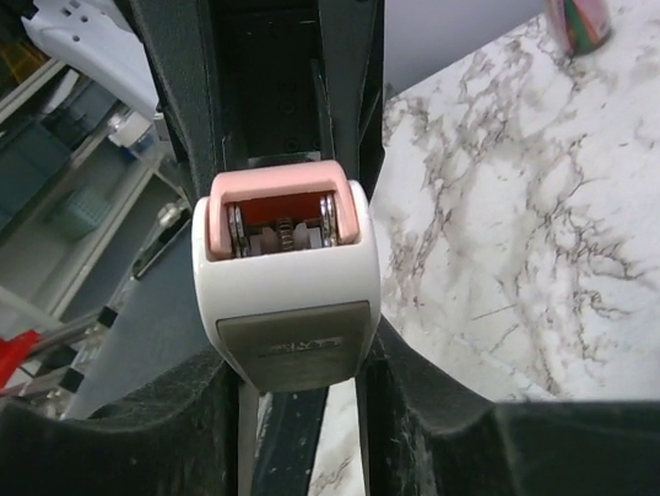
The scene depth at the surface at 600,356 is 26 cm.
Of the surface at 287,354 and the surface at 385,290, the camera is farther from the surface at 385,290.
distance from the surface at 659,154 to the surface at 111,378 is roughly 67 cm
In camera coordinates, the surface at 658,84 has a depth of 36 cm.
The surface at 659,154 has a depth from the camera of 32 cm.
Of the two, the surface at 104,41 and the surface at 111,378, the farther is the surface at 111,378.
As the crow flies, the surface at 385,290 to the surface at 104,41 is 32 cm.
